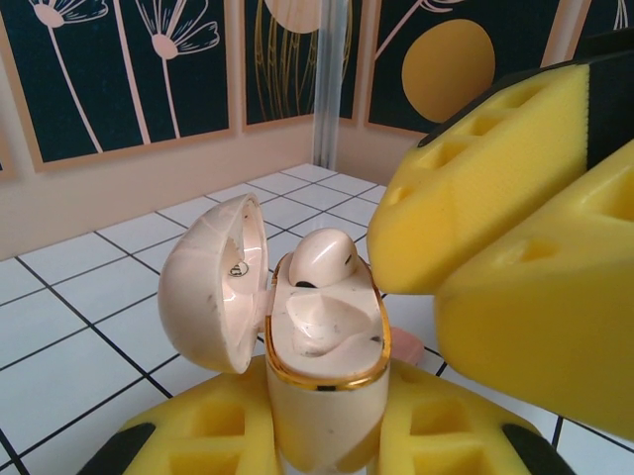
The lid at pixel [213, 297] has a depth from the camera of 6 centimetres.
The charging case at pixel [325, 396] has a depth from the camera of 6 centimetres.
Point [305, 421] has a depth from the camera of 6 centimetres.
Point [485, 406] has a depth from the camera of 7 centimetres.
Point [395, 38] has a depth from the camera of 76 centimetres.
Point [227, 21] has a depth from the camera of 64 centimetres.
